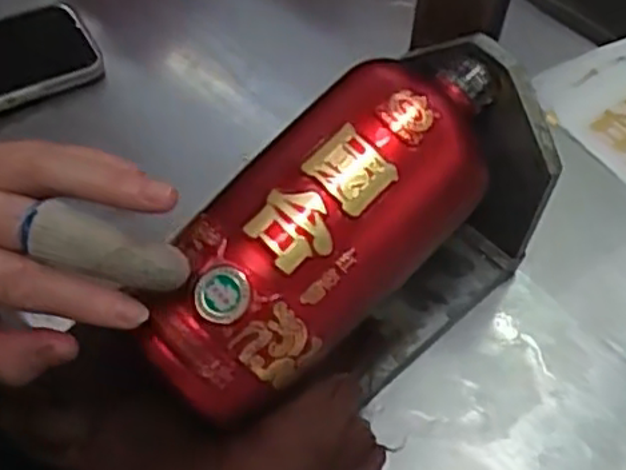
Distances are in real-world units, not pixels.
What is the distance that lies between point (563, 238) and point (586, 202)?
3.3 centimetres

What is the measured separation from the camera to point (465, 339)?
413 mm

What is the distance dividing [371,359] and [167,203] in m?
0.15

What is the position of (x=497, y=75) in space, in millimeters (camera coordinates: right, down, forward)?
(79, -69, 344)

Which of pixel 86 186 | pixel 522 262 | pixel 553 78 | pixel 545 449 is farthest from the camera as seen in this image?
pixel 553 78

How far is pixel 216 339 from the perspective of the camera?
31.0 cm

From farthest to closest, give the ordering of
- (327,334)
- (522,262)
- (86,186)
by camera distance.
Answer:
1. (522,262)
2. (327,334)
3. (86,186)

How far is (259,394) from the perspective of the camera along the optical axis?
0.32 m

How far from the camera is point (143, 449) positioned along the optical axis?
1.103ft

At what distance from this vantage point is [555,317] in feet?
1.38

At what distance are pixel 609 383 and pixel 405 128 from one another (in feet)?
0.61

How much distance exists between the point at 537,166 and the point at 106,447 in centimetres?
22.8

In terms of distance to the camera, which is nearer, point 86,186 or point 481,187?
point 86,186

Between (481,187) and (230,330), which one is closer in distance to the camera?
(230,330)

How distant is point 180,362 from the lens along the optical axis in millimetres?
313

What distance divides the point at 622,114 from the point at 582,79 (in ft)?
0.12

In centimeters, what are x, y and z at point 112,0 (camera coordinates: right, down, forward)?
(-14.4, -16.8, 57.5)

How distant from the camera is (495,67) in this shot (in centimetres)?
34.5

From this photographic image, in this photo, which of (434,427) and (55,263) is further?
(434,427)

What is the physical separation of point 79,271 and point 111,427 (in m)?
0.08

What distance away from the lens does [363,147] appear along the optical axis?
314 millimetres

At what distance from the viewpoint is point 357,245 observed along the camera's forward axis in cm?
31.4

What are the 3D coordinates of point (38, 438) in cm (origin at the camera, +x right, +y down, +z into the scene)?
(-11.8, 8.7, 34.3)
